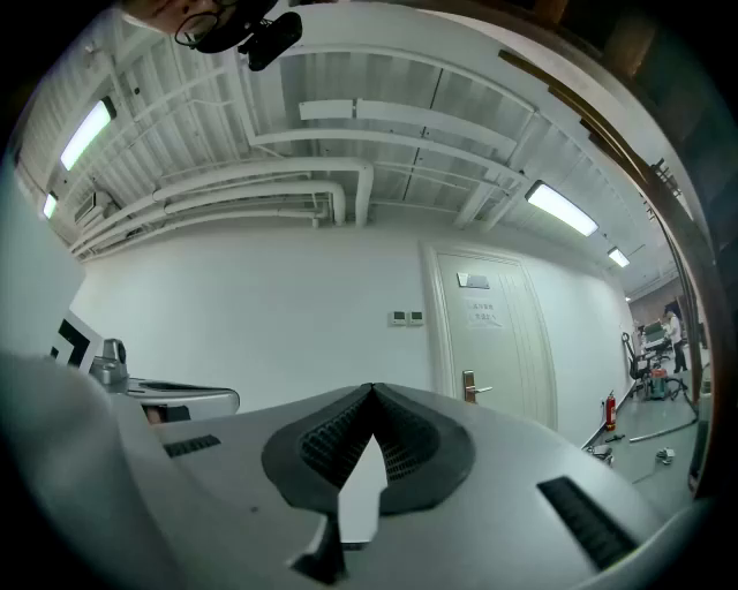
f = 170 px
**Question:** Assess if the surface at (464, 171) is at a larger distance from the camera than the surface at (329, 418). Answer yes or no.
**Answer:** Yes

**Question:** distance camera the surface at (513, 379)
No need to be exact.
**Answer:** 40in

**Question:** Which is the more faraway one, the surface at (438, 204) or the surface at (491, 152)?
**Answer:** The surface at (438, 204)

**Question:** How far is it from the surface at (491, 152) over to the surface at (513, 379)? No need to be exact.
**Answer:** 64in

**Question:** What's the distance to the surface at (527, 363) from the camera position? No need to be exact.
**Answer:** 42in

